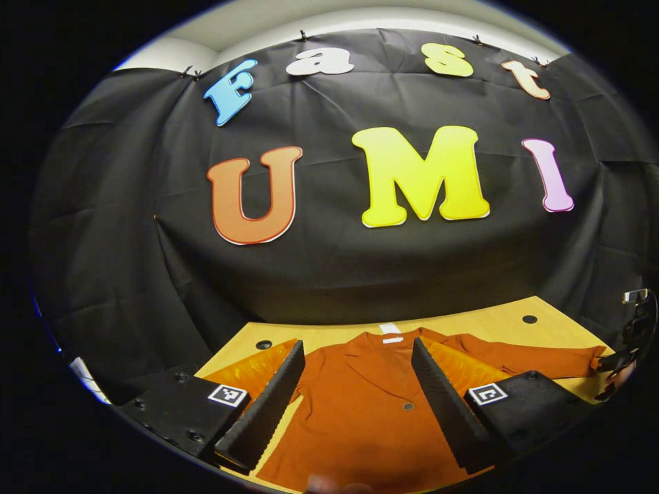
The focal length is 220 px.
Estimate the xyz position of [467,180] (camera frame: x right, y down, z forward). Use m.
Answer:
(0.373, -0.217, 0.495)

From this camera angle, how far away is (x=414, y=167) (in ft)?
1.740

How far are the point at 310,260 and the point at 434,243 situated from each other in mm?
351

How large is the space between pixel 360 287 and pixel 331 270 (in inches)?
3.83

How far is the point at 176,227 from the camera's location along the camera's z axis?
2.250ft

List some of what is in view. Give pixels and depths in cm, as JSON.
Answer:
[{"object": "wooden table", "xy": [474, 322], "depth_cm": 53.1}, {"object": "orange button-front garment", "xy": [364, 405], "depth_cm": 32.2}]

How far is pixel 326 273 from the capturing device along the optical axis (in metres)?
0.625

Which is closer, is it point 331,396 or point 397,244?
point 331,396

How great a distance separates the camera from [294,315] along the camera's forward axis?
0.710 m

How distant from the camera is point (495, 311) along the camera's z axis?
552 mm

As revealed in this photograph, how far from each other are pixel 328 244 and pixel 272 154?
0.366 m

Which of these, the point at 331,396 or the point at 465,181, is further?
the point at 465,181

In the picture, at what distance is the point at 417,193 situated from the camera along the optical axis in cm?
53.9

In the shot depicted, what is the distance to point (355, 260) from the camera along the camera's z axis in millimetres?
600

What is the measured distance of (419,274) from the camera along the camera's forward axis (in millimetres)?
577

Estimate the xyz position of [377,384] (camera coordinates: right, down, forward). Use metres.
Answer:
(0.091, 0.334, 0.374)

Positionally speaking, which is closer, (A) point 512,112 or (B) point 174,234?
(A) point 512,112

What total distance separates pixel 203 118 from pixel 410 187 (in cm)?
86.3
